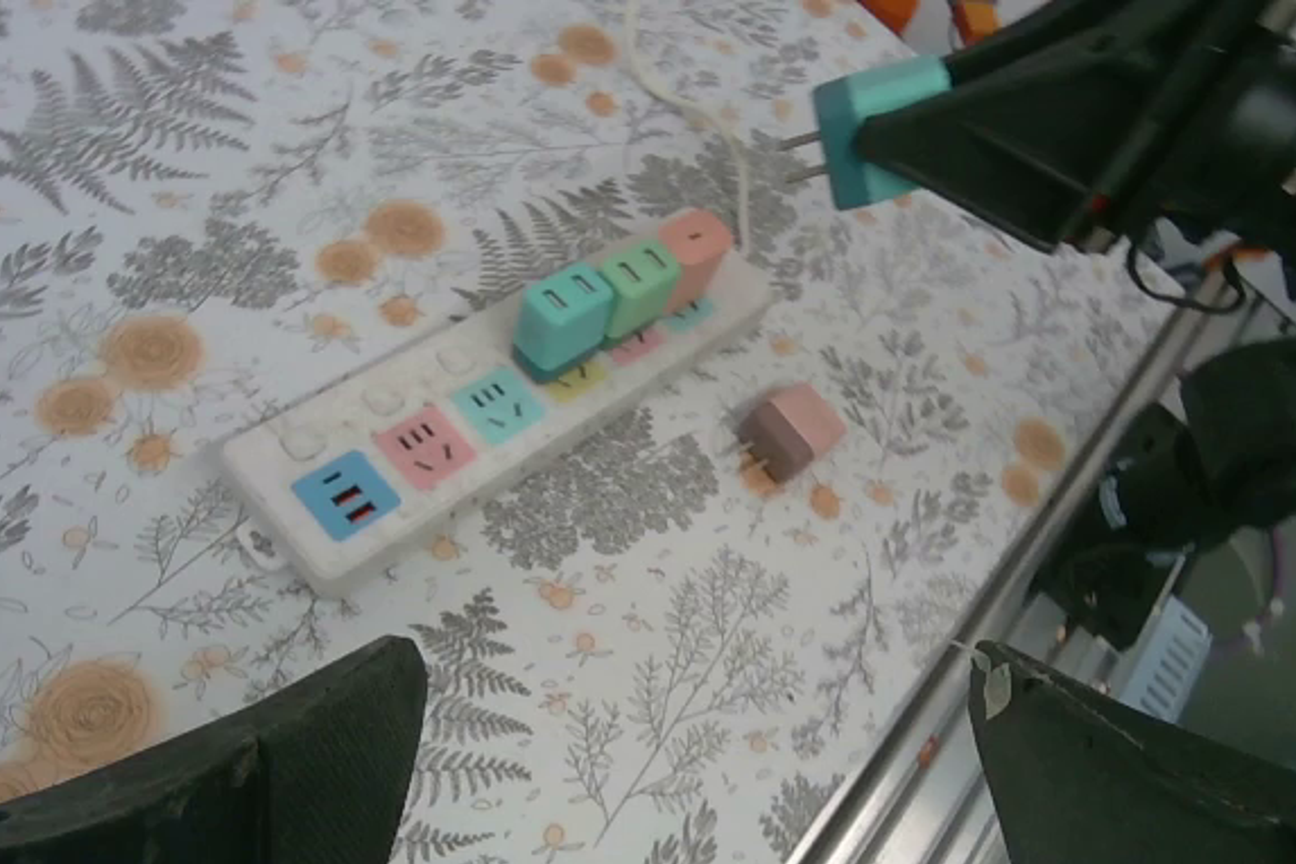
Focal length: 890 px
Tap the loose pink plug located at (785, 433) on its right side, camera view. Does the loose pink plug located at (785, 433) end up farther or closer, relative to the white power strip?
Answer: closer
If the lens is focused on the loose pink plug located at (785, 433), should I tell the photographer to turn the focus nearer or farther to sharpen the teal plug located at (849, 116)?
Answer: nearer
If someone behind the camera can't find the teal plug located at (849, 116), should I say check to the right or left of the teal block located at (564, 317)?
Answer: right
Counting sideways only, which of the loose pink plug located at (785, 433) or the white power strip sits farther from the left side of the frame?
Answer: the loose pink plug
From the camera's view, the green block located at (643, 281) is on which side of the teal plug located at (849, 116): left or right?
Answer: left
